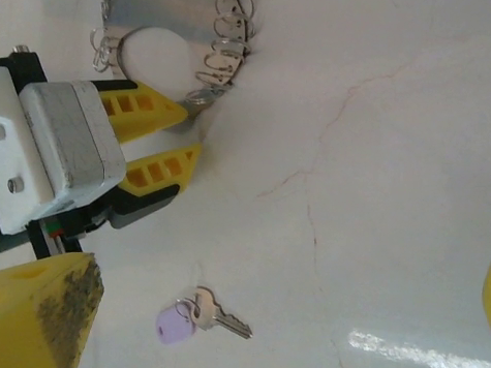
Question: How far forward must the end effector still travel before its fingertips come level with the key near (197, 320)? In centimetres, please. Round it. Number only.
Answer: 11

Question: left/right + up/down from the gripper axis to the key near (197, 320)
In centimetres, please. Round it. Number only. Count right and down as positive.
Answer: (-6, 16)

